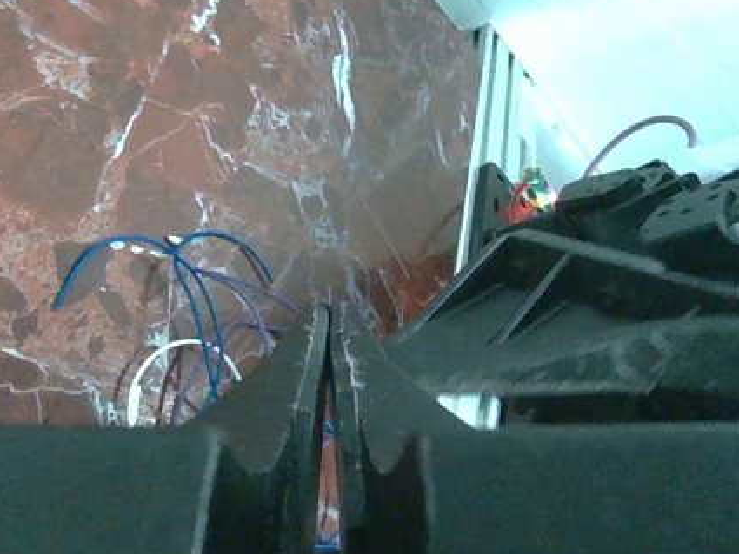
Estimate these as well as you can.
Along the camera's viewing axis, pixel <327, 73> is 0.435 m out.
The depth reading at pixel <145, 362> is 0.271 m.
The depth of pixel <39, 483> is 0.033 m.
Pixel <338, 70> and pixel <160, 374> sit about 0.255 m from each other.
